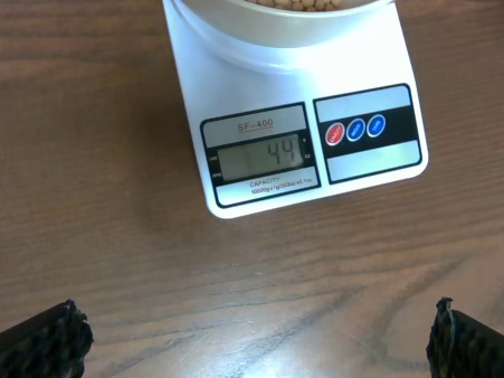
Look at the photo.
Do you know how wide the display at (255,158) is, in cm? 1.9 centimeters
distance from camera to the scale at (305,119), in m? 0.230 meters
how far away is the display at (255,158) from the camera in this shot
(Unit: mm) 225 millimeters
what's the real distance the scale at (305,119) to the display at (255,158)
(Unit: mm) 41 millimeters
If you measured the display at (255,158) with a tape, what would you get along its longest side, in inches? 2.0 inches
